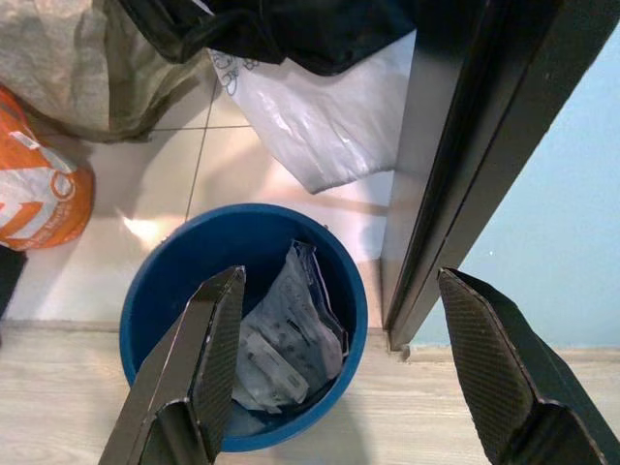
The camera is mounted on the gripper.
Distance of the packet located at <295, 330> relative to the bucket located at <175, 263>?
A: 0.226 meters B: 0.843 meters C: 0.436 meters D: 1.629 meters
A: 0.226 meters

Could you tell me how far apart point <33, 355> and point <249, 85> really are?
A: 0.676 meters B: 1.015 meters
A: 0.676 meters

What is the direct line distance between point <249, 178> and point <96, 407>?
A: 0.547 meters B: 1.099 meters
A: 0.547 meters

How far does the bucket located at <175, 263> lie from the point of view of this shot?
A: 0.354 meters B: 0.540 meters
B: 0.540 meters

